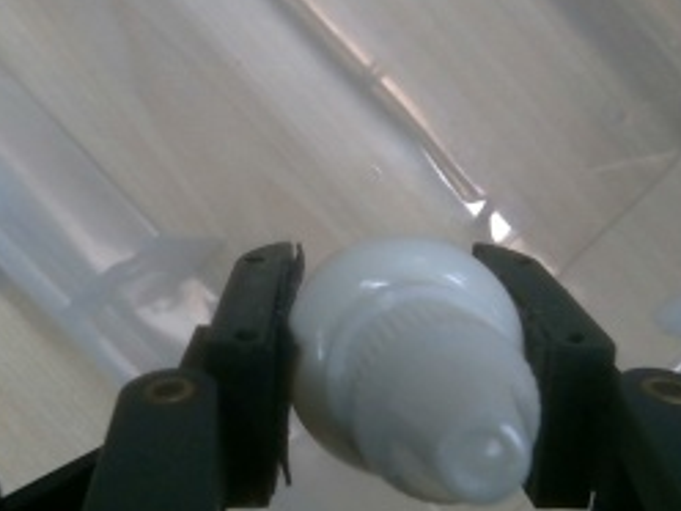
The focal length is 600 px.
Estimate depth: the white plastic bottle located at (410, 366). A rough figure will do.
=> 7 cm
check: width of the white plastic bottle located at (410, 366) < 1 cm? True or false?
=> false
